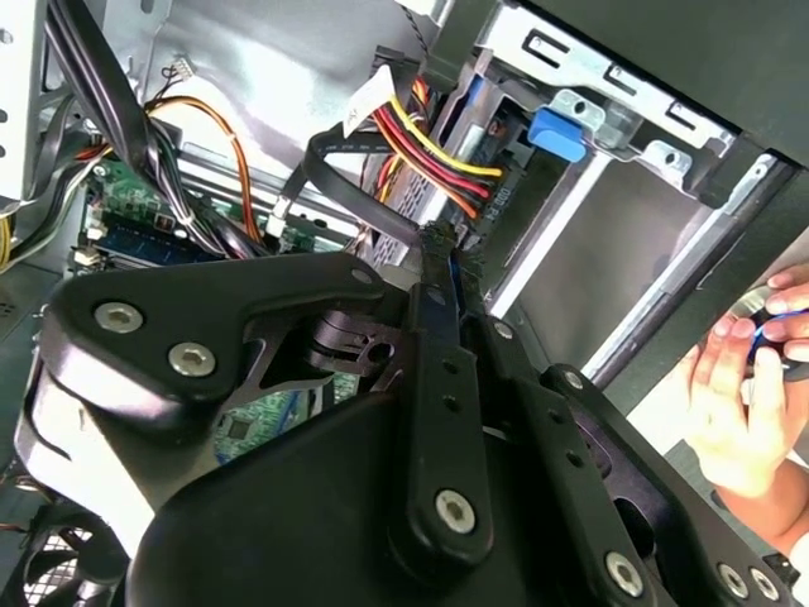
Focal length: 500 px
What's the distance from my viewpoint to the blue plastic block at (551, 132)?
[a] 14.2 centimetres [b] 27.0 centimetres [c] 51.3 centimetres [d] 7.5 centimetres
[a] 14.2 centimetres
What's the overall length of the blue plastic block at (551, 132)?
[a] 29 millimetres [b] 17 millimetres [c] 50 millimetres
[b] 17 millimetres
